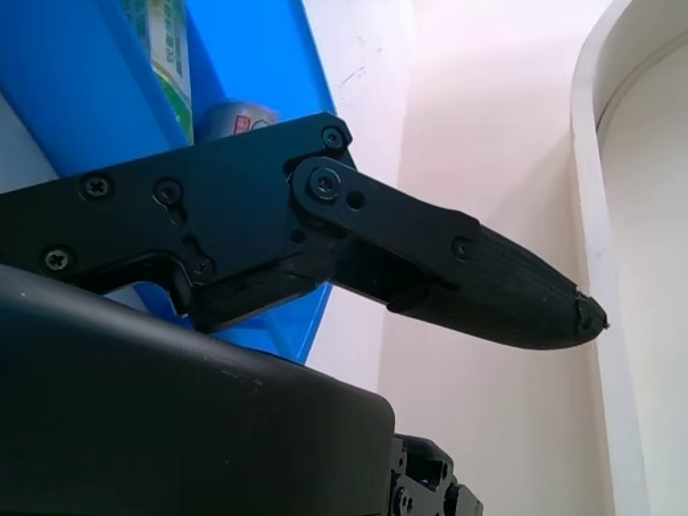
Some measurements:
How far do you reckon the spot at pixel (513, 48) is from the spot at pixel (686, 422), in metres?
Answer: 0.725 m
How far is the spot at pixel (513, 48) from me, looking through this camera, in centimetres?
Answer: 100.9 cm
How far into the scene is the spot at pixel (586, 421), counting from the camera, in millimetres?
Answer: 701 mm
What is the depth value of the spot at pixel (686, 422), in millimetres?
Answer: 654 mm
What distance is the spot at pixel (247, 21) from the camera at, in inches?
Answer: 13.1 in
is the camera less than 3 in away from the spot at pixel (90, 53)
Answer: no
